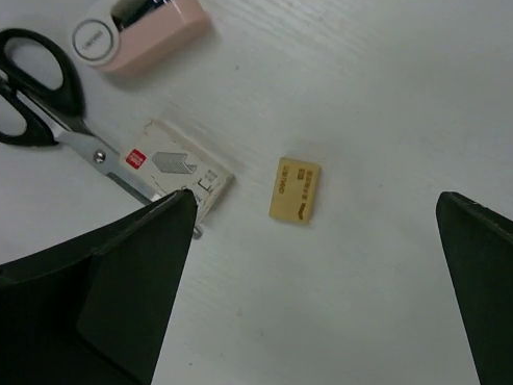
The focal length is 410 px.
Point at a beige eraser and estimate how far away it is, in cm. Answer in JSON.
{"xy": [295, 189], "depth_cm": 21.7}
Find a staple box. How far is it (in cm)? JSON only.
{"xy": [177, 168], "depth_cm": 21.5}
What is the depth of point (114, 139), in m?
0.232
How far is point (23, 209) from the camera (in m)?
0.234
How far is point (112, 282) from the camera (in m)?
0.092
